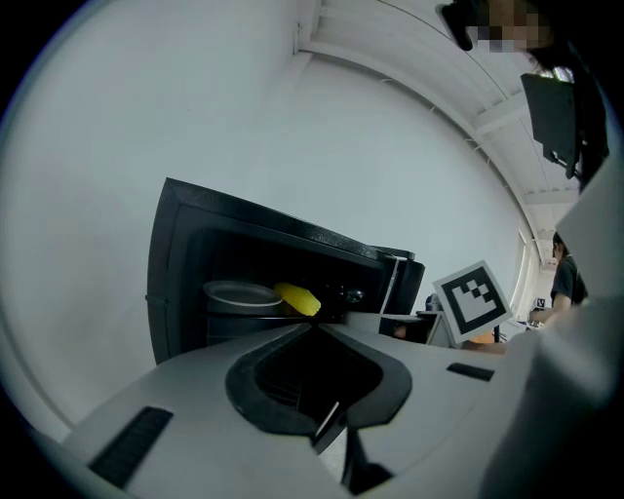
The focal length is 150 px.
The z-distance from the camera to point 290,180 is 481 mm.
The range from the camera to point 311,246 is 176 mm.
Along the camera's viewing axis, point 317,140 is 492 mm out.
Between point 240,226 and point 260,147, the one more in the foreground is point 240,226.
